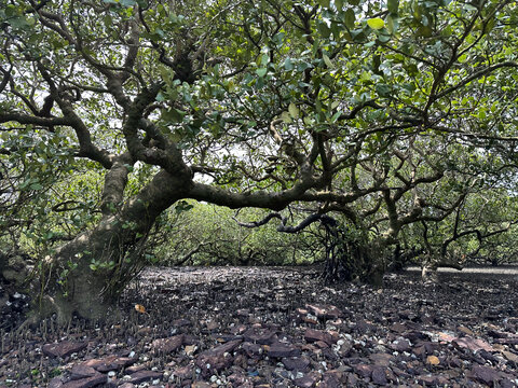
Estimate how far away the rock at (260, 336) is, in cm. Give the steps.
Edges: (243, 334), (274, 339)
Actual size ~ 29.4 cm
Apparent size = sqrt((274 - 243)**2 + (339 - 334)**2) = 31 px
Focal length ~ 340 px
Distance from the camera = focal length * actual size / apparent size = 340 * 29.4 / 31 = 322.5 cm
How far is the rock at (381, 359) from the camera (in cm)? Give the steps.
Edges: (369, 358), (393, 359)
Actual size ~ 19.7 cm
Apparent size = sqrt((393 - 369)**2 + (359 - 358)**2) = 24 px
Distance from the camera = focal length * actual size / apparent size = 340 * 19.7 / 24 = 279.1 cm
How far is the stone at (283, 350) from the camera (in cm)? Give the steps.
Edges: (267, 350), (300, 350)
Actual size ~ 27.1 cm
Apparent size = 300 - 267 = 33 px
Distance from the camera = focal length * actual size / apparent size = 340 * 27.1 / 33 = 279.2 cm
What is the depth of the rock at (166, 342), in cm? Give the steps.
Edges: (151, 348), (184, 341)
Actual size ~ 28.8 cm
Apparent size = sqrt((184 - 151)**2 + (348 - 341)**2) = 34 px
Distance from the camera = focal length * actual size / apparent size = 340 * 28.8 / 34 = 288.0 cm
